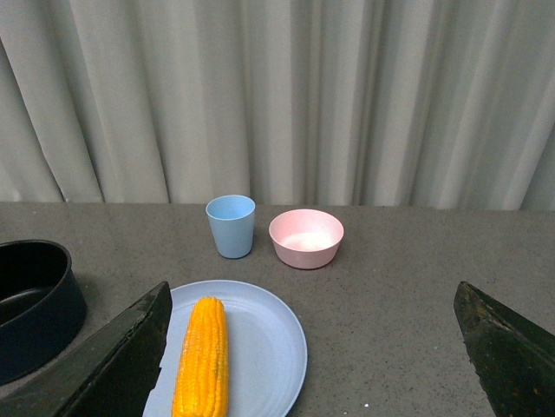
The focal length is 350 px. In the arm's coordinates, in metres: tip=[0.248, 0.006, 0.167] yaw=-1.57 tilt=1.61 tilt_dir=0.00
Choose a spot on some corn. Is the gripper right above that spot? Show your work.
Corn: pixel (201, 394)
Where the gripper would land: below the image
Offset right in the image ≈ -0.084 m
Offset up in the image ≈ 0.121 m
Image right, in the arm's axes = (cos(yaw), sin(yaw)) = (cos(-1.57), sin(-1.57)) = (0.001, -1.000)
Image up, in the arm's axes = (-sin(yaw), cos(yaw)) = (1.000, 0.001)
Move = offset right × image right + offset up × image up = -0.084 × (0.001, -1.000) + 0.121 × (1.000, 0.001) = (0.121, 0.084) m
Target = tip + move = (0.248, 0.006) + (0.121, 0.084) = (0.369, 0.090) m
Distance to move = √(0.121² + 0.084²) = 0.147 m
Lined up (within 0.02 m)? 0.147 ≥ 0.02, so no
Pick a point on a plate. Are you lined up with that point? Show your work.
Plate: pixel (269, 354)
Where the gripper would land: below the image
Offset right in the image ≈ -0.026 m
Offset up in the image ≈ 0.199 m
Image right, in the arm's axes = (cos(yaw), sin(yaw)) = (cos(-1.57), sin(-1.57)) = (0.001, -1.000)
Image up, in the arm's axes = (-sin(yaw), cos(yaw)) = (1.000, 0.001)
Move = offset right × image right + offset up × image up = -0.026 × (0.001, -1.000) + 0.199 × (1.000, 0.001) = (0.199, 0.026) m
Target = tip + move = (0.248, 0.006) + (0.199, 0.026) = (0.447, 0.032) m
Distance to move = √(0.199² + 0.026²) = 0.201 m
Lined up (within 0.02 m)? 0.201 ≥ 0.02, so no
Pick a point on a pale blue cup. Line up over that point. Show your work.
Pale blue cup: pixel (238, 225)
Where the gripper would land: below the image
Offset right in the image ≈ -0.074 m
Offset up in the image ≈ 0.376 m
Image right, in the arm's axes = (cos(yaw), sin(yaw)) = (cos(-1.57), sin(-1.57)) = (0.001, -1.000)
Image up, in the arm's axes = (-sin(yaw), cos(yaw)) = (1.000, 0.001)
Move = offset right × image right + offset up × image up = -0.074 × (0.001, -1.000) + 0.376 × (1.000, 0.001) = (0.376, 0.074) m
Target = tip + move = (0.248, 0.006) + (0.376, 0.074) = (0.624, 0.080) m
Distance to move = √(0.376² + 0.074²) = 0.383 m
Lined up before the move (within 0.02 m)? 0.383 ≥ 0.02, so no
